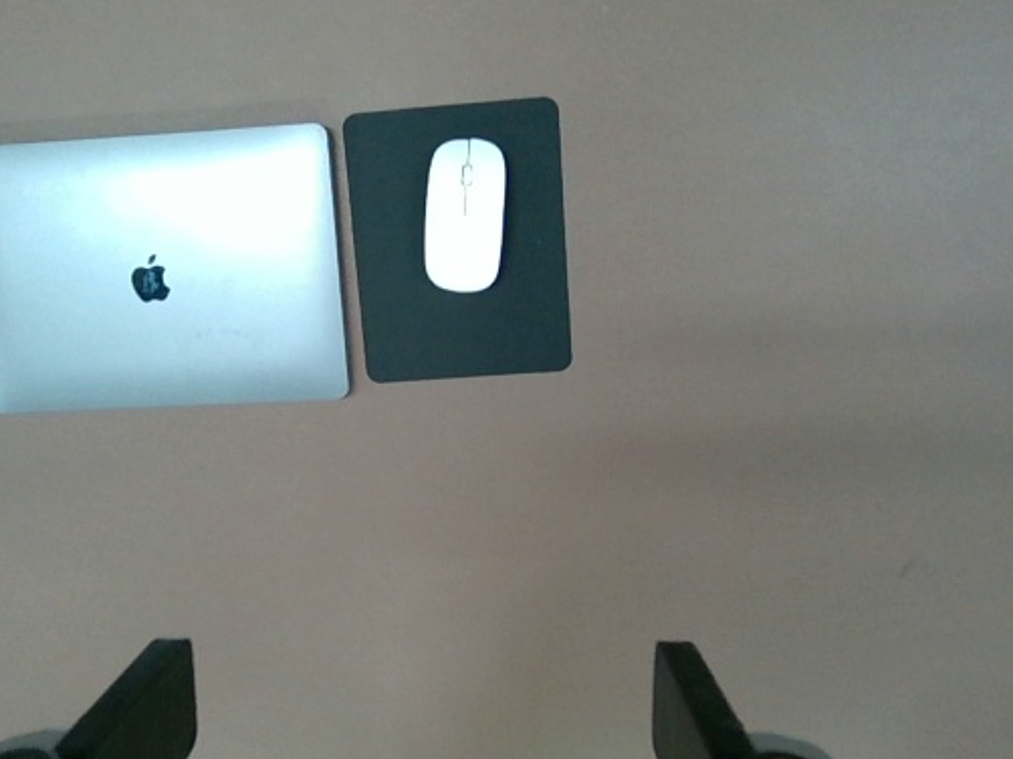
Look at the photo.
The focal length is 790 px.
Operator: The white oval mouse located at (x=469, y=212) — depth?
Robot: About 585mm.
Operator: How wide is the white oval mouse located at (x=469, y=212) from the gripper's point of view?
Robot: That'd be about 58mm.
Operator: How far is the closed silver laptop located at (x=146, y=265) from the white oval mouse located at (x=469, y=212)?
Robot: I'd say 258mm.
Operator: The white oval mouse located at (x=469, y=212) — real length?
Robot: Around 114mm, longest side.
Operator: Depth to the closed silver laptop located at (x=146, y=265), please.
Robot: 612mm or so.
